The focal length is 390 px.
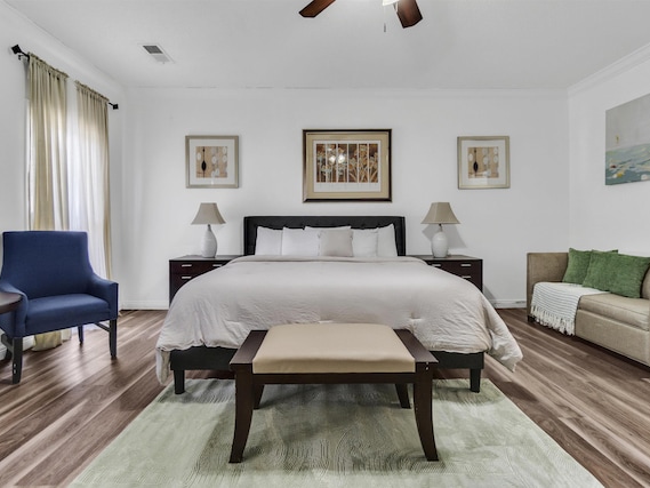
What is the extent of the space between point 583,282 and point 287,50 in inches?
144

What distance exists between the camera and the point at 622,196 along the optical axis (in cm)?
406

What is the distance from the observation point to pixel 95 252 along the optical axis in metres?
4.21

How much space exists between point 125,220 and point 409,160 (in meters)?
3.60

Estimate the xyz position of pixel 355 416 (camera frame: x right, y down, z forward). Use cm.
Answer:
(16, 91, 206)

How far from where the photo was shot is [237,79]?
14.8 feet

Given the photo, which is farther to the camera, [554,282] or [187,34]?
[554,282]

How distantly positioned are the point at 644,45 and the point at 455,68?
1.69m

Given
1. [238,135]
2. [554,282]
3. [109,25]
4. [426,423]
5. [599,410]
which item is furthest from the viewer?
[238,135]

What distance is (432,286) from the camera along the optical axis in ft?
7.87

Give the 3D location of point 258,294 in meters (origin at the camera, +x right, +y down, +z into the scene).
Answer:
(-0.40, 0.30, 2.35)

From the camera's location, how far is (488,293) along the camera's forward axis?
4912mm

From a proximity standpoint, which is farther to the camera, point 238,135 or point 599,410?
point 238,135

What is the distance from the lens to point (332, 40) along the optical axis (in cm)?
355

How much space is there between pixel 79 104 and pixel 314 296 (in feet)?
10.8

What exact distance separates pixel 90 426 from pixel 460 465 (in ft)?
5.86

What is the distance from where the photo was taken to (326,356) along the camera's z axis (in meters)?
1.67

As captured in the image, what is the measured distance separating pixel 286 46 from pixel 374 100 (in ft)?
5.05

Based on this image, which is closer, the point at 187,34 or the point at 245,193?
the point at 187,34

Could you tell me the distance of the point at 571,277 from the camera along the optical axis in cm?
390

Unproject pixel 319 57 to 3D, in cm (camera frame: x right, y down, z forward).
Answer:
(-6, -186, 392)

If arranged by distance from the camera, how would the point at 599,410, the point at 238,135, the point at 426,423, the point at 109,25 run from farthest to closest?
the point at 238,135 > the point at 109,25 > the point at 599,410 > the point at 426,423

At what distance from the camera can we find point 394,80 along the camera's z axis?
4.54m
